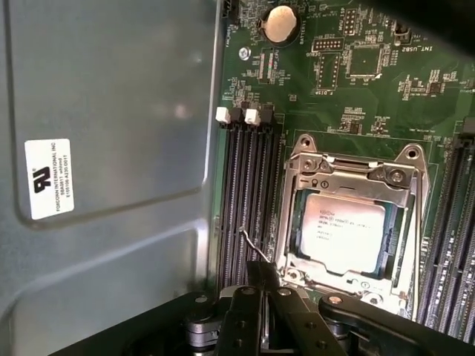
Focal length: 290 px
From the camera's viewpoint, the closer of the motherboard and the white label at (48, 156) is the white label.
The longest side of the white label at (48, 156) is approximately 2.9 cm.
